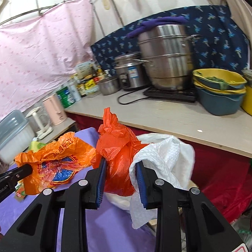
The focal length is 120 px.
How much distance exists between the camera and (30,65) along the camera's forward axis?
0.710m

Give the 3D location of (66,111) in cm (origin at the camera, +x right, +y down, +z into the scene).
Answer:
(-51.4, -13.5, 95.3)

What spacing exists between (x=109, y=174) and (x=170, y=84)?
51.4 centimetres

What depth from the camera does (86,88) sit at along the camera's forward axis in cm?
110.9

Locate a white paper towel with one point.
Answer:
[161,157]

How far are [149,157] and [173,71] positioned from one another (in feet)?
1.554

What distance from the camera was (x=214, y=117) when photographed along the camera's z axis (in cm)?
35.8

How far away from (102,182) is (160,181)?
43 millimetres

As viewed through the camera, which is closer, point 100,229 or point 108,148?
point 108,148

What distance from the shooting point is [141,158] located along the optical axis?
105 millimetres

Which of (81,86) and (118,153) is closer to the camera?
(118,153)

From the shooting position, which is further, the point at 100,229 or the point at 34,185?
the point at 100,229

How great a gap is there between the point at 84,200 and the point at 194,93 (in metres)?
0.543

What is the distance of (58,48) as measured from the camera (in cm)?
86.9

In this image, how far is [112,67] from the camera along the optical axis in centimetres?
117.9

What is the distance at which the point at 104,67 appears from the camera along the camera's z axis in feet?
4.090

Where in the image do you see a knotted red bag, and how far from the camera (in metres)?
(118, 155), 0.117 metres

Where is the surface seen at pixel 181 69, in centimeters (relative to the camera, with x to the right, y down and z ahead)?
(24.4, -24.7, 44.2)

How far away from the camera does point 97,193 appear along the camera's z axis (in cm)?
6.9
